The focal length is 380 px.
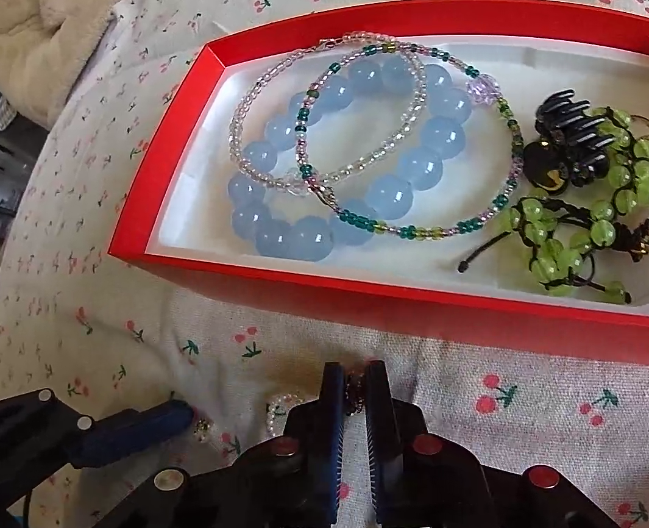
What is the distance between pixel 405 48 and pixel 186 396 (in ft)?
0.503

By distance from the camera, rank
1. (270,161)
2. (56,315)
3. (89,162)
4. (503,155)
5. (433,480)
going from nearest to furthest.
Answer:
(433,480), (503,155), (270,161), (56,315), (89,162)

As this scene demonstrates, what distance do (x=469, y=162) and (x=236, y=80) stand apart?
9.6 cm

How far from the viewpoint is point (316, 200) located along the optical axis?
0.097 metres

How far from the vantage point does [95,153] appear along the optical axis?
24.8 cm

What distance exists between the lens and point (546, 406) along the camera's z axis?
9.4cm

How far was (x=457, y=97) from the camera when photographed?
92 mm

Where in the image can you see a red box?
(452, 312)

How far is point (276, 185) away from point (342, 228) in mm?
24

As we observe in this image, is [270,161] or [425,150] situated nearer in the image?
[425,150]

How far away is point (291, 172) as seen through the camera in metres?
0.111

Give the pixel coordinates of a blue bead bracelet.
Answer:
(354,160)

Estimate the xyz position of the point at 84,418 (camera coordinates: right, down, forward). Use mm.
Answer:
(-101, 62, 123)

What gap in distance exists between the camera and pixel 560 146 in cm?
7.3

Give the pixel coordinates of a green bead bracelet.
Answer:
(592, 221)

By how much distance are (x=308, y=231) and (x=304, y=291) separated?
1.9cm

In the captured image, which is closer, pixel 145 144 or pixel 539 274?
pixel 539 274

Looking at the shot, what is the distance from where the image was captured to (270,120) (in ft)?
0.386

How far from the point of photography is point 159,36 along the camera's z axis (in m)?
0.242

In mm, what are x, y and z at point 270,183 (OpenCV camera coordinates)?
(-15, -22, 102)
